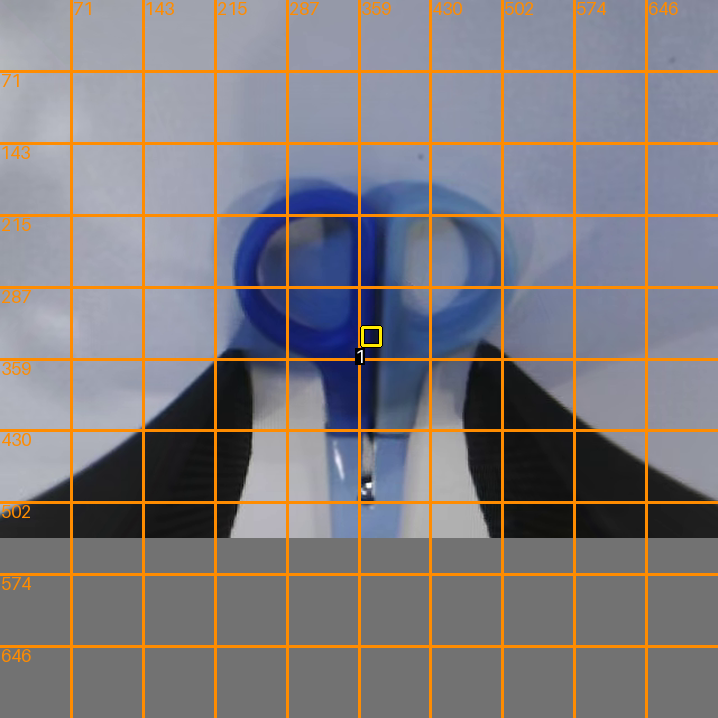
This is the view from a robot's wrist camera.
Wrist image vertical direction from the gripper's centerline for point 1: Up.
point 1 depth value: 4.3in.
